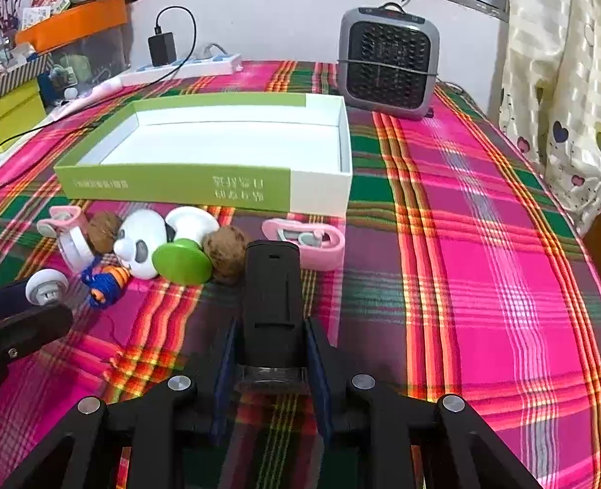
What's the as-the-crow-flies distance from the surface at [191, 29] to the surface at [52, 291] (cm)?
70.3cm
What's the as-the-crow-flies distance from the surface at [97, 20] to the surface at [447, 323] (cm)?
76.3cm
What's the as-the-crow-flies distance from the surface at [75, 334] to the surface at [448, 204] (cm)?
27.5cm
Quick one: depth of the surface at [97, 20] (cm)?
39.4cm
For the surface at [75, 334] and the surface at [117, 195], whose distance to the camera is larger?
the surface at [117, 195]
